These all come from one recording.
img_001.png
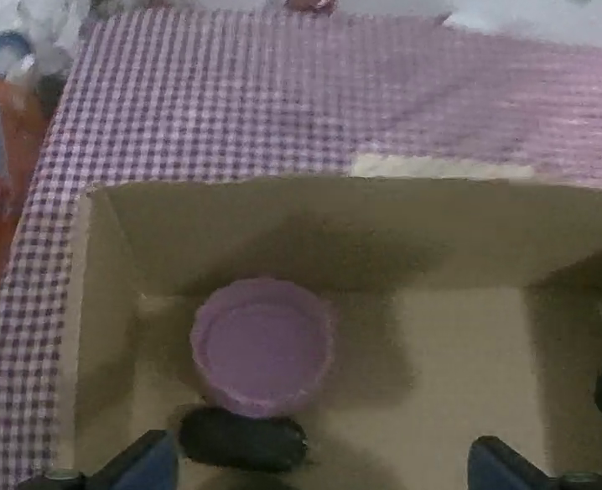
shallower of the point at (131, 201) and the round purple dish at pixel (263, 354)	The point at (131, 201).
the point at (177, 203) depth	0.26 m.
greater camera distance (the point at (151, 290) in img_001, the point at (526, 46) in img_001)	The point at (526, 46) in img_001.
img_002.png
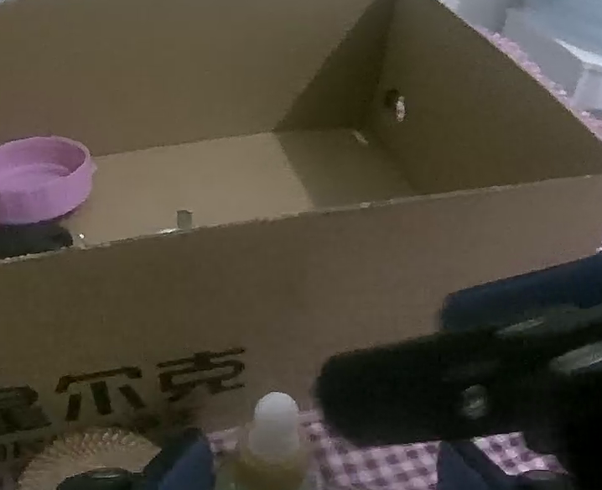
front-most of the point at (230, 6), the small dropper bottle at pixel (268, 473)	The small dropper bottle at pixel (268, 473).
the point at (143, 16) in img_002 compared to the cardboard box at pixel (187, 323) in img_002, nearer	The cardboard box at pixel (187, 323) in img_002.
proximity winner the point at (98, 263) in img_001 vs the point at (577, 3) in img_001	The point at (98, 263) in img_001.
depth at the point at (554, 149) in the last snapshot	0.25 m.
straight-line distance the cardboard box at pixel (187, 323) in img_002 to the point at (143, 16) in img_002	0.21 m.
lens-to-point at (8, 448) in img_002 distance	0.20 m.
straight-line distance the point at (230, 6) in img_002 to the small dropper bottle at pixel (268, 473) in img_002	0.27 m.
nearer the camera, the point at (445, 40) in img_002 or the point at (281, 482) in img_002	The point at (281, 482) in img_002.
